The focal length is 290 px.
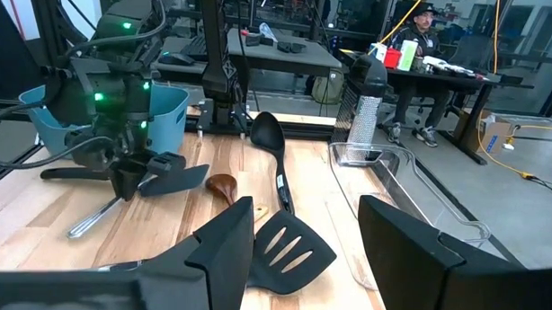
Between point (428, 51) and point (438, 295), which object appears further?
point (428, 51)

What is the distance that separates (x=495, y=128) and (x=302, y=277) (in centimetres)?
383.6

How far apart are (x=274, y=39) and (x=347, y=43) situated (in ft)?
8.12

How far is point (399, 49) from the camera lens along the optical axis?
2.56 m

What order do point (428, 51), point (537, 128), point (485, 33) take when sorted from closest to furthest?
1. point (428, 51)
2. point (485, 33)
3. point (537, 128)

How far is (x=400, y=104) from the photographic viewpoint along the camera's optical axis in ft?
10.88

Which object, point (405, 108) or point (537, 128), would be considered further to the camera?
point (537, 128)

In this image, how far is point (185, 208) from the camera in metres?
0.50

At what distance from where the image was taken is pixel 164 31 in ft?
1.37

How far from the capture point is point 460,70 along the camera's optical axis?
2.69m

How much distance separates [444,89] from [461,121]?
543 millimetres

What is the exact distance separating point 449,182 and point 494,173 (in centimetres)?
69.0

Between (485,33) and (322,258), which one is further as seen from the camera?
(485,33)

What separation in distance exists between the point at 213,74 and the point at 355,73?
13.16 inches

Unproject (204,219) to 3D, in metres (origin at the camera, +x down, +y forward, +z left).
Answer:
(0.108, 0.485, 0.119)

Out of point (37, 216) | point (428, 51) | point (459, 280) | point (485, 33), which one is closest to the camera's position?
point (459, 280)

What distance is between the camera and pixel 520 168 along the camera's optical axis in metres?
3.02

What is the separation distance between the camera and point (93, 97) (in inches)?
13.70

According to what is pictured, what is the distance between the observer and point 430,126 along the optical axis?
349.3 cm

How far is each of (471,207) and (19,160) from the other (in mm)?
2693

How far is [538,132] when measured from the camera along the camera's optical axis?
3977mm

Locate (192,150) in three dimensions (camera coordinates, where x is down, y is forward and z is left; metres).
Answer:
(-0.010, 0.684, 0.194)

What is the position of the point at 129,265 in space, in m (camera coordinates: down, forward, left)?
(0.148, 0.388, 0.196)
